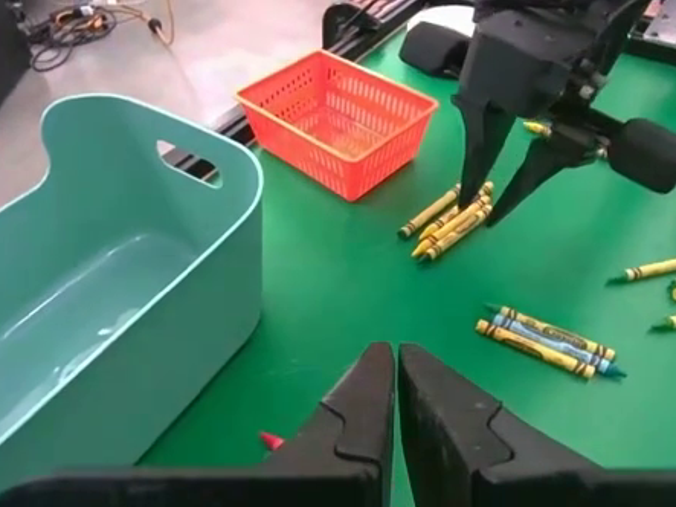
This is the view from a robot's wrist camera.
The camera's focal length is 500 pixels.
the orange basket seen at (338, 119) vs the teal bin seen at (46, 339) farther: the orange basket
